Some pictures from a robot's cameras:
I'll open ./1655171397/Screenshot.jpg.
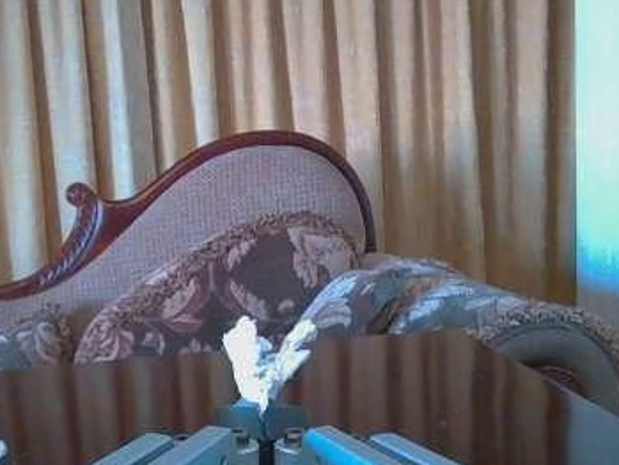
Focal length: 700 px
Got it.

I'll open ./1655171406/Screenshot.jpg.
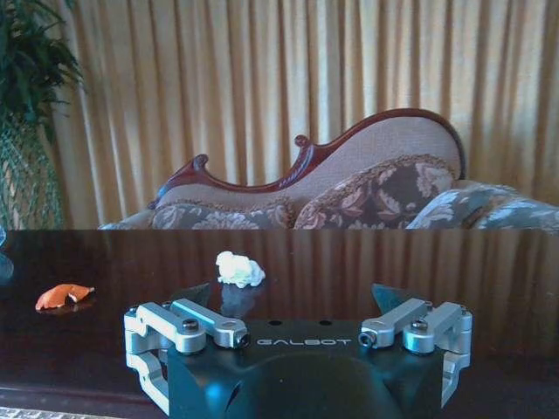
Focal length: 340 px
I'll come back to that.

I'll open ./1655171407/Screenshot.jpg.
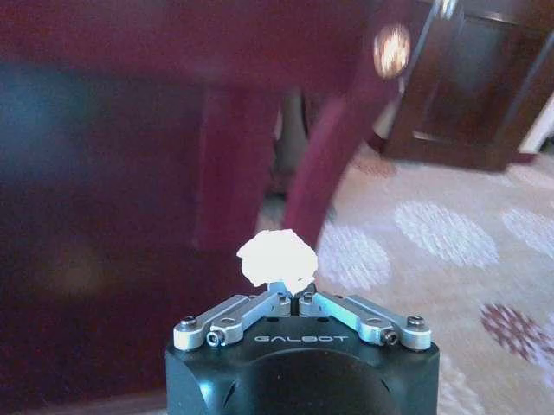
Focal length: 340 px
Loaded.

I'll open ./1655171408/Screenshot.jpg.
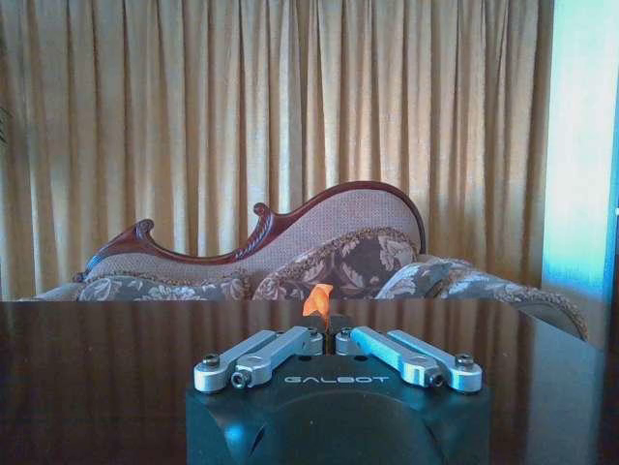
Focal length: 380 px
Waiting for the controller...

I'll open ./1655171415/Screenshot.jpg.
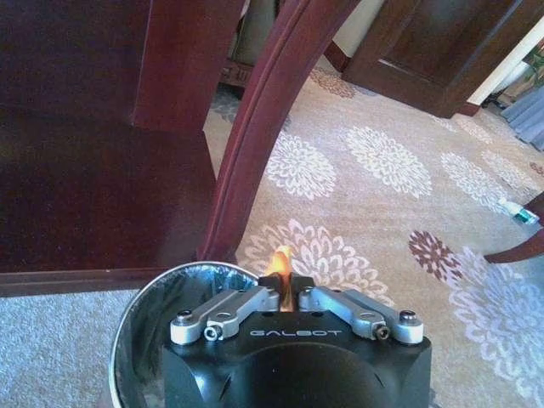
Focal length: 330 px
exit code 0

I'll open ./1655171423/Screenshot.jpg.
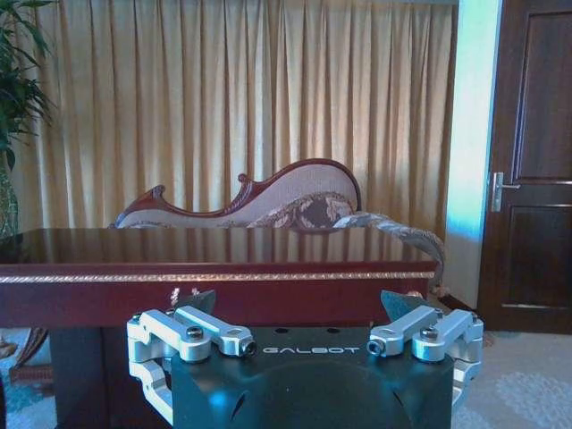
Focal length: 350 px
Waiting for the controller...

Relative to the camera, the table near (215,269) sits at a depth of 0.80 m.
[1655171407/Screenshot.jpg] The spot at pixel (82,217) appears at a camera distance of 0.84 m.
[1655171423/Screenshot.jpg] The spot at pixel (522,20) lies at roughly 1.97 m from the camera.
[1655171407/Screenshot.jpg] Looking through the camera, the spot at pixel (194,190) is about 0.88 m away.
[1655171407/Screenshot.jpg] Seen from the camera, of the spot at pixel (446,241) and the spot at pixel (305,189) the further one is the spot at pixel (446,241).
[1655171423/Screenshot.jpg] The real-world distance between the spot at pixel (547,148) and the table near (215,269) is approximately 2.17 m.
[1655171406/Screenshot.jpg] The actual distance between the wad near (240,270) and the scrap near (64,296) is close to 0.22 m.
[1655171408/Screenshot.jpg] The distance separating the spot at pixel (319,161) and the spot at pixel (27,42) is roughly 1.87 m.
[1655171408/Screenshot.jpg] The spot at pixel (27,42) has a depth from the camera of 2.22 m.
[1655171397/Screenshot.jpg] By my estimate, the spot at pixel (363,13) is 2.51 m from the camera.
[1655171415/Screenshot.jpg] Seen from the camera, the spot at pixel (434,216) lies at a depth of 1.29 m.
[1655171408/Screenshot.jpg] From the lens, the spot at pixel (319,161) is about 2.40 m away.
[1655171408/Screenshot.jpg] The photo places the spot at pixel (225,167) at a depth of 2.34 m.
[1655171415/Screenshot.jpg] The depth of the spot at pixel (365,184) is 1.25 m.
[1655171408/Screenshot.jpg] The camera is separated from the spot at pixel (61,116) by 2.27 m.
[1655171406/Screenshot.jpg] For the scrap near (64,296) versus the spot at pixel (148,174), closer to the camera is the scrap near (64,296).
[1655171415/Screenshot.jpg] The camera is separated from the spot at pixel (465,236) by 1.27 m.
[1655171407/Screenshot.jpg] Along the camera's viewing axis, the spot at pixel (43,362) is 0.65 m out.
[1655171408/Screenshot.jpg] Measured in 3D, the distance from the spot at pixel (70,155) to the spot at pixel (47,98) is 0.36 m.
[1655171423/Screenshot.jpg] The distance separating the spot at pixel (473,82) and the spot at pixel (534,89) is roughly 0.39 m.
